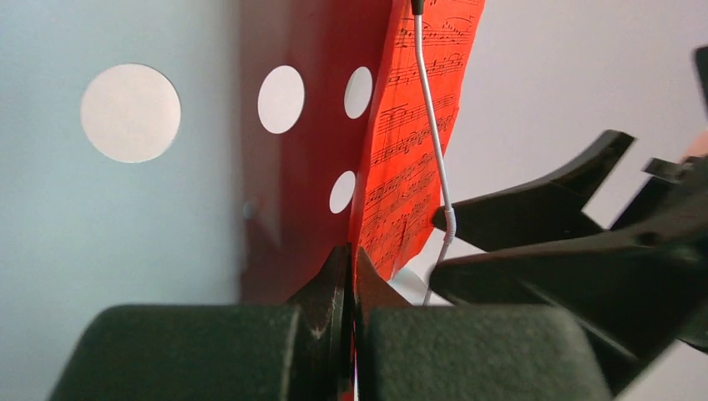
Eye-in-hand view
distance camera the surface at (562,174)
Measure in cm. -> Depth: 21.8 centimeters.
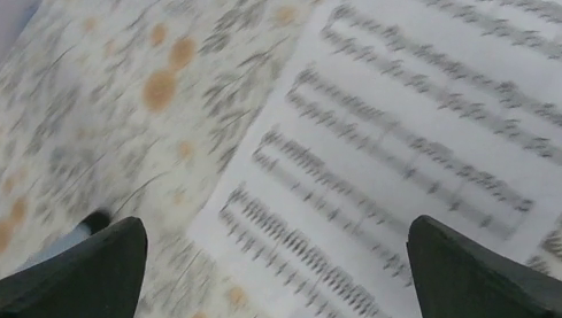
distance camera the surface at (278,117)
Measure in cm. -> Depth: 37.9 centimeters.
